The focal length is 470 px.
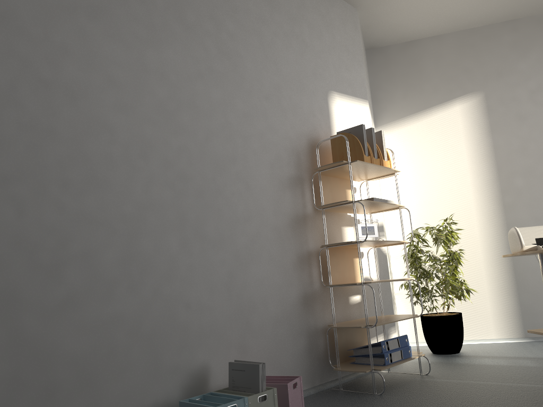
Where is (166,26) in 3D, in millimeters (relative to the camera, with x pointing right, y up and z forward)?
(-561, 951, 2521)

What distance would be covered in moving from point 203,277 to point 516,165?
3.33m

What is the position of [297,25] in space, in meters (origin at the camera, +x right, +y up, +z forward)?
(0.19, 1.30, 3.43)

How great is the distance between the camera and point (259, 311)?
8.70ft

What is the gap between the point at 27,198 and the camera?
6.06 feet

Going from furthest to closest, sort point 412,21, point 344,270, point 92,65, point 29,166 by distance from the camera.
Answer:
1. point 412,21
2. point 344,270
3. point 92,65
4. point 29,166

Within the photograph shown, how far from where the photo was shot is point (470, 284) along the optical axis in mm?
4310

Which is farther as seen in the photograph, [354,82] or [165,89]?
[354,82]

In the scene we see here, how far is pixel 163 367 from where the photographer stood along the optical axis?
2150 millimetres

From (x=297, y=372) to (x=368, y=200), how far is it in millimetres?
1170

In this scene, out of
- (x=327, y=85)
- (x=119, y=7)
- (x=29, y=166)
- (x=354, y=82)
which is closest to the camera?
(x=29, y=166)

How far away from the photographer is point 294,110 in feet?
10.6

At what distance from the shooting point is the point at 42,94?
1963 millimetres

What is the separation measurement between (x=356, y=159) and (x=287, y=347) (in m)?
1.27

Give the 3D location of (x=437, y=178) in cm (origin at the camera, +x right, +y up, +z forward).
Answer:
(159, 24, 453)

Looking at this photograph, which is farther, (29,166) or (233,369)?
(233,369)

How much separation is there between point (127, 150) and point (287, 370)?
1.54 metres

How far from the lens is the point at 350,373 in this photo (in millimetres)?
3159

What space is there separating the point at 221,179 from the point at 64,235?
93 cm

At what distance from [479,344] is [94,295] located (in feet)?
11.3

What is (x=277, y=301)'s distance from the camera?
2.77 m

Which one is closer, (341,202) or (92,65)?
(92,65)

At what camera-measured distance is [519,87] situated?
174 inches
